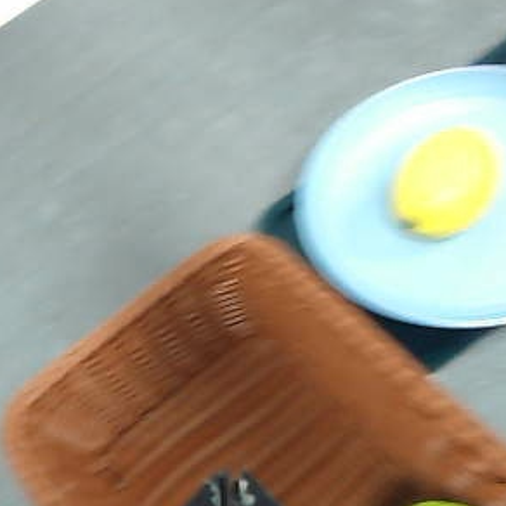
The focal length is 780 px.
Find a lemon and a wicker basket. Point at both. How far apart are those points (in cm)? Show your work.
Lemon: at (447, 179), depth ≈ 46.0 cm
Wicker basket: at (240, 366), depth ≈ 48.7 cm
Difference across the image ≈ 16.4 cm
Depth difference = 48.7 − 46.0 = 2.7 cm
Straight-line distance = √(difference across the image² + depth difference²) = √(16.4² + 2.7²) = 16.6 cm
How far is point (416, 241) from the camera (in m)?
0.501
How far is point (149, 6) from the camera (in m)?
0.693
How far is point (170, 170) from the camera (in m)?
0.594
